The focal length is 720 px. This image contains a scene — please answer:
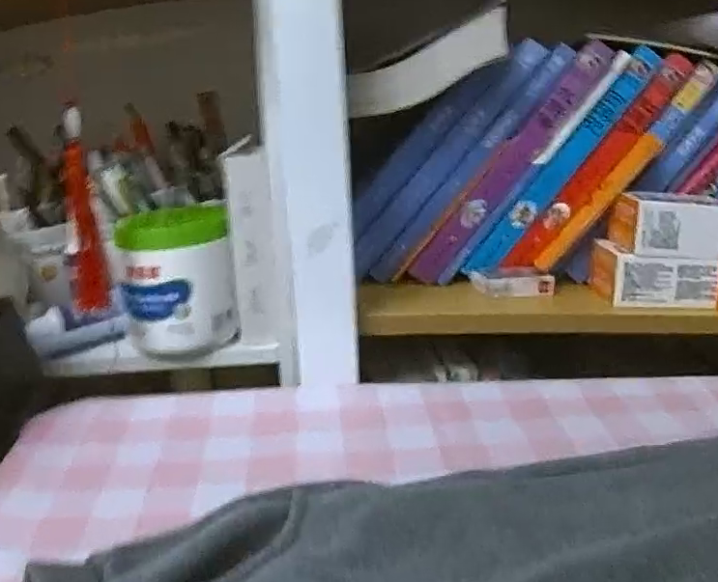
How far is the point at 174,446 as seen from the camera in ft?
1.262

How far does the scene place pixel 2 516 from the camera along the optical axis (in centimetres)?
31.4

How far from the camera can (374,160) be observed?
0.521 m

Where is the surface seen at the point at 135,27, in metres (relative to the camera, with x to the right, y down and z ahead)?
(-0.219, -0.275, 0.666)

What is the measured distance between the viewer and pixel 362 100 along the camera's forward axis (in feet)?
1.499

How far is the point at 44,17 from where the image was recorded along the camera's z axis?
2.035ft

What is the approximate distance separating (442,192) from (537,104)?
0.099 m

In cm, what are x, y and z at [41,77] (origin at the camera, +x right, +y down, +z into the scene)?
(-32.5, -23.6, 67.7)

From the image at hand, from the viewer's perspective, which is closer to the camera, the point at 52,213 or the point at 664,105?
the point at 664,105

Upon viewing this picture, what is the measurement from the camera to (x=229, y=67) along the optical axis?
67.8cm

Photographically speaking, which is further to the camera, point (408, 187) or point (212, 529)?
point (408, 187)

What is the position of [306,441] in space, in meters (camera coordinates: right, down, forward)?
(-0.029, 0.083, 0.389)

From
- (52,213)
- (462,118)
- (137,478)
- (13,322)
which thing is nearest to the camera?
(137,478)

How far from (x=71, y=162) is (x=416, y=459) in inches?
11.44

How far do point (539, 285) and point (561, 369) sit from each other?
6.6cm

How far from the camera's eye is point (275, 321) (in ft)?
1.708

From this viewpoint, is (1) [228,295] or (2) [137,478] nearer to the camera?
(2) [137,478]

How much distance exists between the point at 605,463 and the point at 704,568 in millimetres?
94

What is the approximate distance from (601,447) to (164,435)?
0.818 ft

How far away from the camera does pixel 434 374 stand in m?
0.524

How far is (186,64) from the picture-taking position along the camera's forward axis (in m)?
0.677

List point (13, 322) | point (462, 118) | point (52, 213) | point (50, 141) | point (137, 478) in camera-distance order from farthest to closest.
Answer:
point (50, 141) → point (52, 213) → point (462, 118) → point (13, 322) → point (137, 478)

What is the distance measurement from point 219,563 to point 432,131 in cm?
35.7
